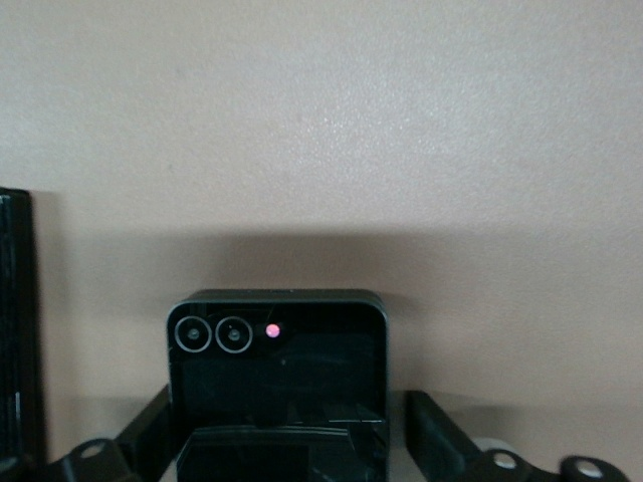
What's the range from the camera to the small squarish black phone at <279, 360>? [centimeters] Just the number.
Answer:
12.2
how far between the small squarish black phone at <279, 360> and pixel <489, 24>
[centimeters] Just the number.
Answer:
12.3
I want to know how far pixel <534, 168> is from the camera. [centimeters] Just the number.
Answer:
12.4
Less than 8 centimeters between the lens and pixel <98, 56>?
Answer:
Nope
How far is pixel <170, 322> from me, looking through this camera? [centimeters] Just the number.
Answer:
12.2
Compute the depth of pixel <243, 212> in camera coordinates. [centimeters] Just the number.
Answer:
13.2
